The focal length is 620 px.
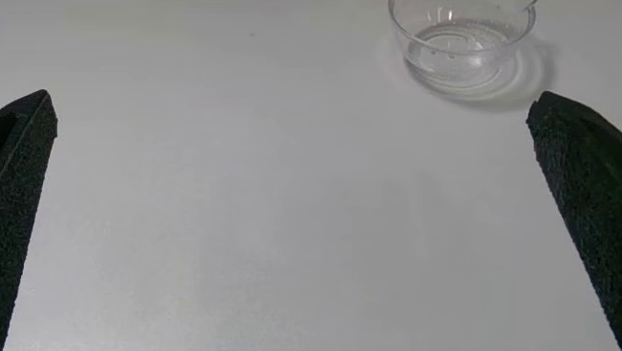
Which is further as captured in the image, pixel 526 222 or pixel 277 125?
pixel 277 125

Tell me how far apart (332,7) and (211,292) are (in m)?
0.239

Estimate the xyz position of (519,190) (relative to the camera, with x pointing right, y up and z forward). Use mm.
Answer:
(110, -7, 347)

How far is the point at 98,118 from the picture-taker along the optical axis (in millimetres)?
386

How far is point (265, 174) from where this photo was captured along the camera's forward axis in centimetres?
35.5

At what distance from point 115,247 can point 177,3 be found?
0.712ft

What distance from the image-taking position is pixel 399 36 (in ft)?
1.320

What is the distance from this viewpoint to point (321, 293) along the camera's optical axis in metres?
0.308

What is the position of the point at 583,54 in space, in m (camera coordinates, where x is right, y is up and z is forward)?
(0.174, 0.079, 0.412)

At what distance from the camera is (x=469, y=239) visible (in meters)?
0.327

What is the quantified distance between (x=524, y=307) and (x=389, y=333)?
6.4cm

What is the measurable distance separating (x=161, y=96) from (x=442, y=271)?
0.207m

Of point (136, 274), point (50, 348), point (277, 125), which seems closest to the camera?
point (50, 348)

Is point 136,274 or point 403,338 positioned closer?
point 403,338

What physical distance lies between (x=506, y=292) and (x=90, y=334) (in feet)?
0.657

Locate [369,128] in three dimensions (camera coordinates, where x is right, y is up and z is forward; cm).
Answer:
(3.4, 2.8, 37.6)

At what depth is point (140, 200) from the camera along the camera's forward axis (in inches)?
13.57

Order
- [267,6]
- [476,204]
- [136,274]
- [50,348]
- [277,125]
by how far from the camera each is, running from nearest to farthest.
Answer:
[50,348] < [136,274] < [476,204] < [277,125] < [267,6]

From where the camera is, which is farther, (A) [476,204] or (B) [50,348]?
(A) [476,204]

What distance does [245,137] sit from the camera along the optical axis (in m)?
0.374

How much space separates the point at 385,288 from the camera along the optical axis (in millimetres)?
310

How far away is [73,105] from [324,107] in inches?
6.55

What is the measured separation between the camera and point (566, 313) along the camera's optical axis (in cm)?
30.1
